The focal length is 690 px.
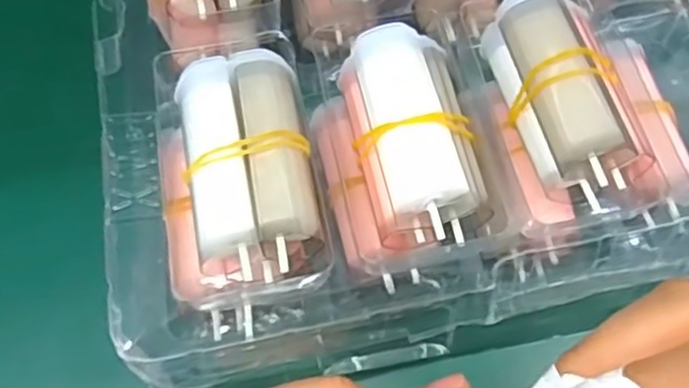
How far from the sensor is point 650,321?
150mm

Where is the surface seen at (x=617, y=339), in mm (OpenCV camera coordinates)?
(59, 31, 152)

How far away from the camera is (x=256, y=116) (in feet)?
0.678

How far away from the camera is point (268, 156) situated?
0.201 m

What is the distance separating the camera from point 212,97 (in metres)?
0.212

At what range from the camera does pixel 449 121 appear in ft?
0.673

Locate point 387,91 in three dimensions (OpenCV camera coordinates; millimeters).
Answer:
(14, -33, 217)

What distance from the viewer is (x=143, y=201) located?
20.5cm

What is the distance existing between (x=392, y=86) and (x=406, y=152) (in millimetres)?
25

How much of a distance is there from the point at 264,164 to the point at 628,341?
0.106 m

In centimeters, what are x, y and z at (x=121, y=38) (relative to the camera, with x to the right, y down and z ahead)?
(-7.4, -5.2, 22.9)

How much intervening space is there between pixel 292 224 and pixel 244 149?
0.027m

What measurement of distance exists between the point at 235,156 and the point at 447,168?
0.062 metres

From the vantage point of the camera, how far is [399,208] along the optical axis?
0.206 meters

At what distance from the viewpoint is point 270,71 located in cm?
21.4

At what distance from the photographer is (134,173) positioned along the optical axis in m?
0.208

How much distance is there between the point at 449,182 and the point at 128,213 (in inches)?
3.66
